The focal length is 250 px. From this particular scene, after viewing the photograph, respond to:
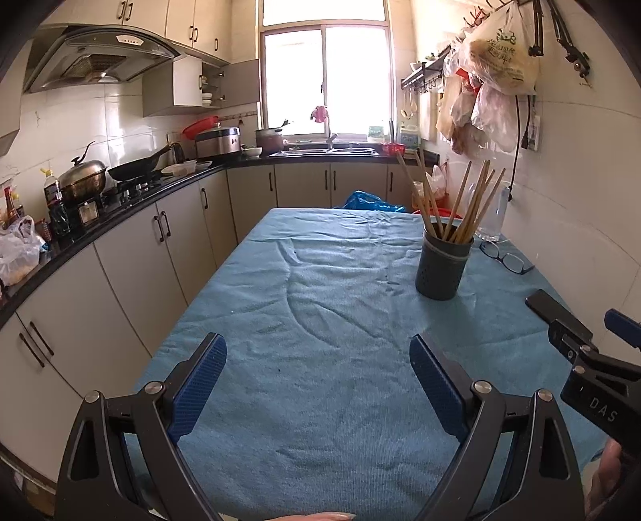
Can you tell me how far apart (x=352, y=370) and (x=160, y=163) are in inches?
73.63

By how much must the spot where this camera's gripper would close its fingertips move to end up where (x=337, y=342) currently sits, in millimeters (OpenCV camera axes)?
(23, 58, 160)

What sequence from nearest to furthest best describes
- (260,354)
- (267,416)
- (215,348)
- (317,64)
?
(215,348)
(267,416)
(260,354)
(317,64)

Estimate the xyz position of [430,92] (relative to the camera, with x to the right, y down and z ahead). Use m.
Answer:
(0.744, -1.162, 1.213)

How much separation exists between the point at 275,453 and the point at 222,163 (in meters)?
1.735

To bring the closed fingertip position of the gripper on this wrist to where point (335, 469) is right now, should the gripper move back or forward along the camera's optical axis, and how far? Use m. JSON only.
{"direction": "forward", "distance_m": 0.024}

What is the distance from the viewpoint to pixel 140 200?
2.655ft

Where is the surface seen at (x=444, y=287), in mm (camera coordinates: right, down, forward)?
(191, 31, 339)

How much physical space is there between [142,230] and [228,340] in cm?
85.8

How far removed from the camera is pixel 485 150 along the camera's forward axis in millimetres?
789

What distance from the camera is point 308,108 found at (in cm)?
181.5

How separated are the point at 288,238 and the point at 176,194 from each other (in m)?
0.860

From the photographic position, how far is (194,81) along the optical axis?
1235 mm

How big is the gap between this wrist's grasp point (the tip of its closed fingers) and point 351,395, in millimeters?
140

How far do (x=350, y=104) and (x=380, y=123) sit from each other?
304 millimetres

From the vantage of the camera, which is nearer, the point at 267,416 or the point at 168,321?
the point at 267,416

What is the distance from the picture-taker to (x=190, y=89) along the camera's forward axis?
3.987 feet

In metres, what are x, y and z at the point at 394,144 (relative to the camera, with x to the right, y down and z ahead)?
(0.510, -0.823, 1.462)

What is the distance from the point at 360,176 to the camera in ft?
4.874

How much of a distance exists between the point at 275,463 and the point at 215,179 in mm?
1571

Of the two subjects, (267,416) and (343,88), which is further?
(343,88)

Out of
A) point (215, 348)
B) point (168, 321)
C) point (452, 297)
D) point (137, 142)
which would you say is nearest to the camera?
point (215, 348)

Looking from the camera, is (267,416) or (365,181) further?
(365,181)

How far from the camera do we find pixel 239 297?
364 millimetres

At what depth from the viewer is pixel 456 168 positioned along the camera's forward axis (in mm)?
1099

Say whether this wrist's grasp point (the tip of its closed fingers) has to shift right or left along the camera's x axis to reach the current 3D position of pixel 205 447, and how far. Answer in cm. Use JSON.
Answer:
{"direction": "left", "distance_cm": 10.4}

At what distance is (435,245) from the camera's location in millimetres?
321
